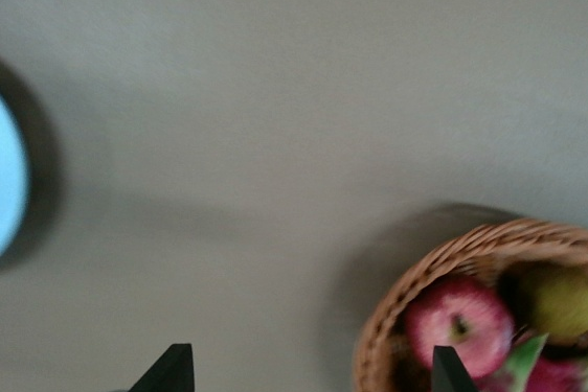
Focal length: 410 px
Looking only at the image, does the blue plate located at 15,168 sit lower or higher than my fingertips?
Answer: higher
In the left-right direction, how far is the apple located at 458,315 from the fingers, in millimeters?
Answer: 91 right
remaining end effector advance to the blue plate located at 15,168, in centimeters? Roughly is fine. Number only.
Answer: 13
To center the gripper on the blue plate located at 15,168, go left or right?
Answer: left
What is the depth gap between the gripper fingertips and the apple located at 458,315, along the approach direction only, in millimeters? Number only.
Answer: 106
